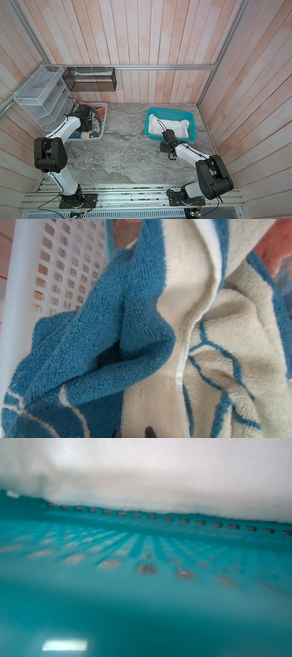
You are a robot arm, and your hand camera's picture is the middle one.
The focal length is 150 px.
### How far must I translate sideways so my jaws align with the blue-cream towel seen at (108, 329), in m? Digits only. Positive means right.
-0.014

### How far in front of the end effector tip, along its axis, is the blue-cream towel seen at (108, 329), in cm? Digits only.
2.4

